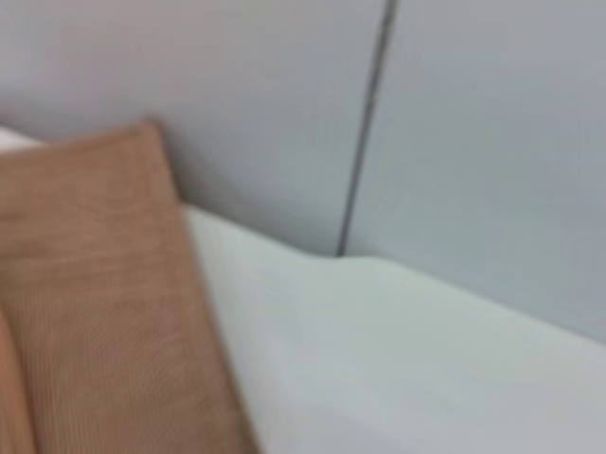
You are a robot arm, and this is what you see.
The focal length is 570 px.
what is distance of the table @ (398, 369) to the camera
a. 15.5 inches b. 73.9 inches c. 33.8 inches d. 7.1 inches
a. 15.5 inches
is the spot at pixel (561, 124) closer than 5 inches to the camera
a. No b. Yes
a. No
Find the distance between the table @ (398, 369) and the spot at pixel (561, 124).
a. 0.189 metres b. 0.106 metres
a. 0.189 metres
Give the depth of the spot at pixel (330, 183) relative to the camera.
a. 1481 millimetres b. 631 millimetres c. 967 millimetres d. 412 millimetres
d. 412 millimetres
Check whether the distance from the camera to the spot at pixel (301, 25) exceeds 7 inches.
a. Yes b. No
a. Yes
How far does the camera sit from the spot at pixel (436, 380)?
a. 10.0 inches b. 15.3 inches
b. 15.3 inches
